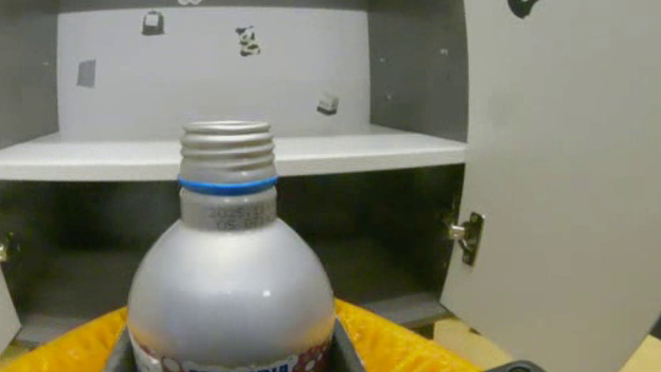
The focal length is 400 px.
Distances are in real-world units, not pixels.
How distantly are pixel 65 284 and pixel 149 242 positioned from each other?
16.1cm

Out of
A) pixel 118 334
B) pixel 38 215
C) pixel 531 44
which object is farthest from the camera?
pixel 38 215

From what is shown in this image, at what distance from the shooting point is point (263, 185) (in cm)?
9.0

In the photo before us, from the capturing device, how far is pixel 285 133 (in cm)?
59.4

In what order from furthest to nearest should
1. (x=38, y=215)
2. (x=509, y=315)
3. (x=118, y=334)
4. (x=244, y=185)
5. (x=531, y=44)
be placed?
(x=38, y=215)
(x=509, y=315)
(x=531, y=44)
(x=118, y=334)
(x=244, y=185)

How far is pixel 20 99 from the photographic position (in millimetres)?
330

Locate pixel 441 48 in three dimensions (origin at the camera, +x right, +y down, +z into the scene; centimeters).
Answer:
(13.5, -17.1, 41.4)

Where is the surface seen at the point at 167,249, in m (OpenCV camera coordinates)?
(-0.039, 0.019, 0.089)

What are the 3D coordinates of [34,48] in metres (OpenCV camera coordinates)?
(-0.359, -0.187, 0.351)

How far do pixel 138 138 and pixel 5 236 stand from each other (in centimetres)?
28.4

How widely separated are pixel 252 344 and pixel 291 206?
499 mm

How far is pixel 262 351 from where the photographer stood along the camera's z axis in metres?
0.081

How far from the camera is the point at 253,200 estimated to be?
0.089 metres

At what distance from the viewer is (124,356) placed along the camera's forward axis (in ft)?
0.311

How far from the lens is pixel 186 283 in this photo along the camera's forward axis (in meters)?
0.082

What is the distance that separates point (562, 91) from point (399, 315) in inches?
11.28

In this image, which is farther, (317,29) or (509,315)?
(317,29)

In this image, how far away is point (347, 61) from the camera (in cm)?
59.1

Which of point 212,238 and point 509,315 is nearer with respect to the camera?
point 212,238

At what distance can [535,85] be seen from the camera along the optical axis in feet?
0.921

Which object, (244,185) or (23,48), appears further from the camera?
(23,48)

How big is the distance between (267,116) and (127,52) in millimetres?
238

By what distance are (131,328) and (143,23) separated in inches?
20.84
